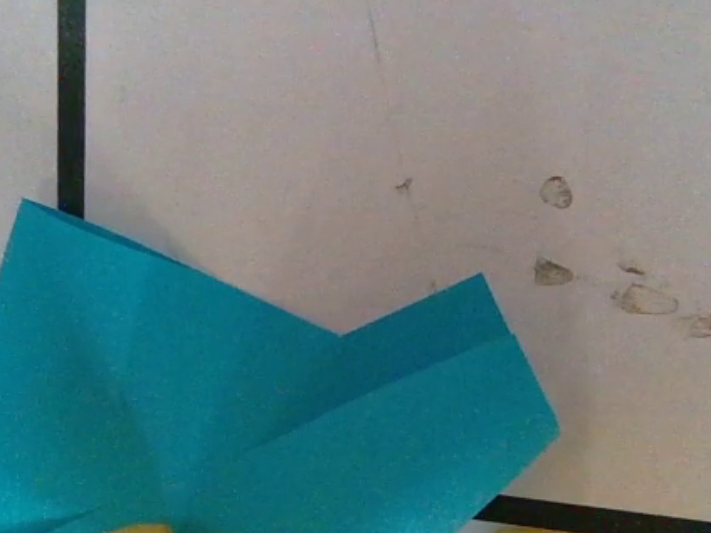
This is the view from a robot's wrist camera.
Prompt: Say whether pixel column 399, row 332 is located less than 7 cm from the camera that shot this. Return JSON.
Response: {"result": false}

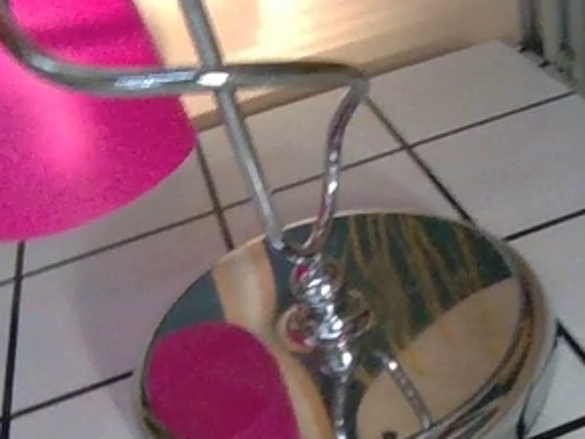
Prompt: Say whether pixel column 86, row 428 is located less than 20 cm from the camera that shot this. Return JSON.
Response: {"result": false}

